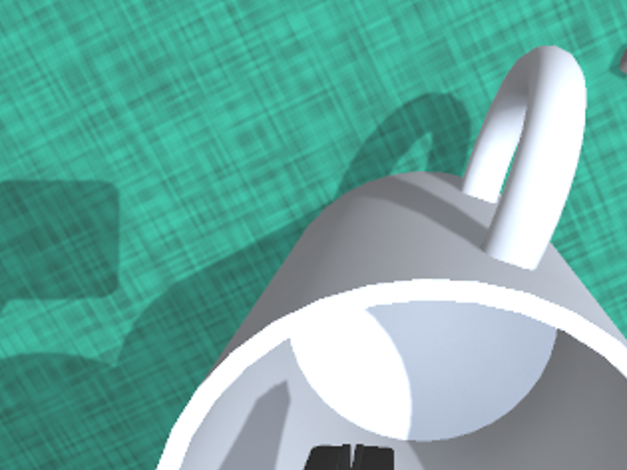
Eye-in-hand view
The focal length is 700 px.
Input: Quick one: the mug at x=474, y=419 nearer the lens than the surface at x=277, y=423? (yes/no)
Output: No
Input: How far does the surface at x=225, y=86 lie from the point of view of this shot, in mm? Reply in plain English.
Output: In this image, the depth of the surface at x=225, y=86 is roughly 197mm.
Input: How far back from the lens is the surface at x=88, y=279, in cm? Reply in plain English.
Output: The distance from the camera to the surface at x=88, y=279 is 21.6cm.
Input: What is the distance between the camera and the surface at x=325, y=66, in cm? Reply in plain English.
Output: The surface at x=325, y=66 lies at roughly 19.2cm from the camera.
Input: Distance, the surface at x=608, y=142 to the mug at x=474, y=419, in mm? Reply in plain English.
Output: The straight-line distance between the surface at x=608, y=142 and the mug at x=474, y=419 is 91mm.
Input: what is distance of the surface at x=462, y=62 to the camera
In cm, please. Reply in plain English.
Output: Seen from the camera, the surface at x=462, y=62 lies at a depth of 18.6cm.
